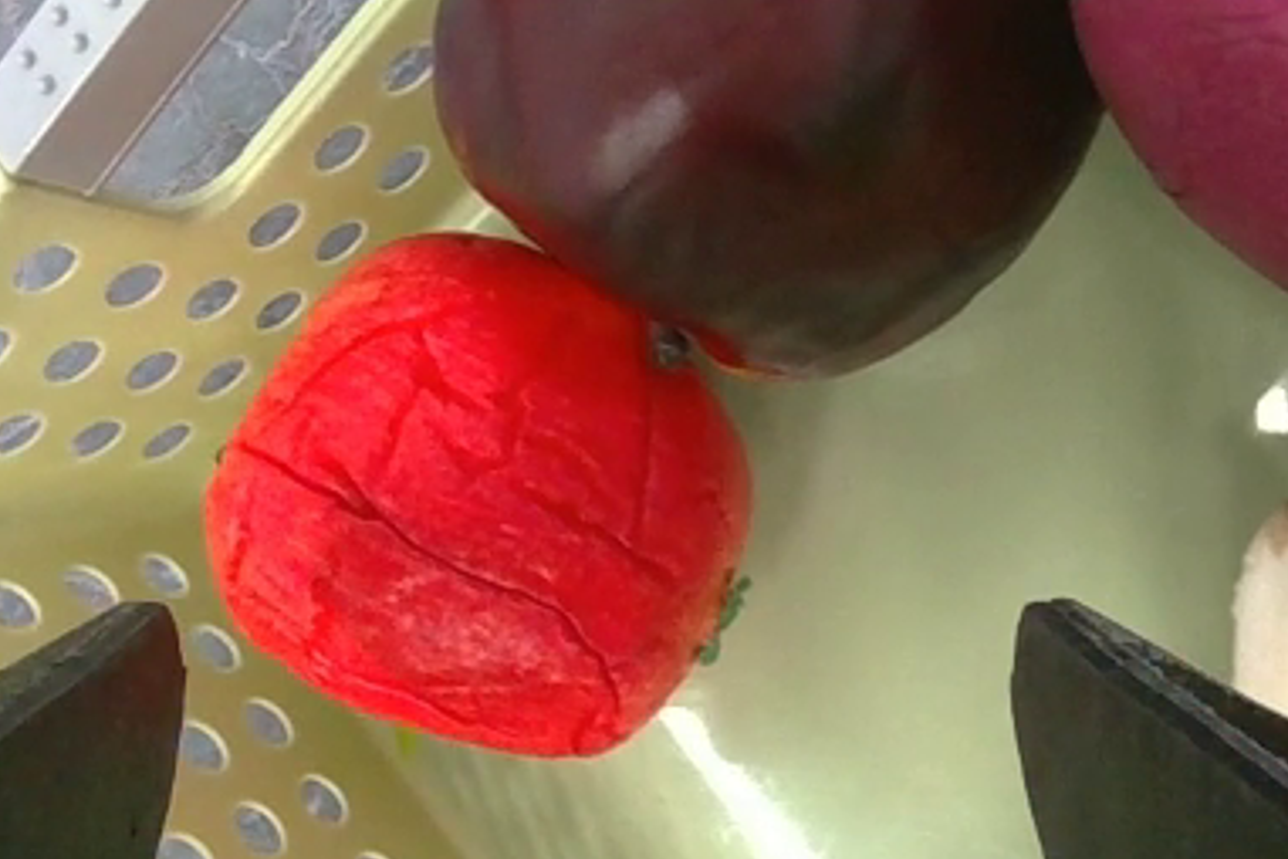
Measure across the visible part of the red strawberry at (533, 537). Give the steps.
Actual size ≈ 6.2 cm
Edges: (272, 372), (703, 645)
Size in pixels = √((703 − 272)² + (645 − 372)²) = 510 px
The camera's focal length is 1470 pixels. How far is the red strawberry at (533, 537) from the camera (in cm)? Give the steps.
Depth = focal length × actual size / size in pixels = 1470 × 6.2 / 510 = 17.9 cm
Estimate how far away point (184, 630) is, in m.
0.225
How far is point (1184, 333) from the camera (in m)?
0.194
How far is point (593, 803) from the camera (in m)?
0.228
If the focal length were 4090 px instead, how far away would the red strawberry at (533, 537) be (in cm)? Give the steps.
Depth = focal length × actual size / size in pixels = 4090 × 6.2 / 510 = 49.7 cm
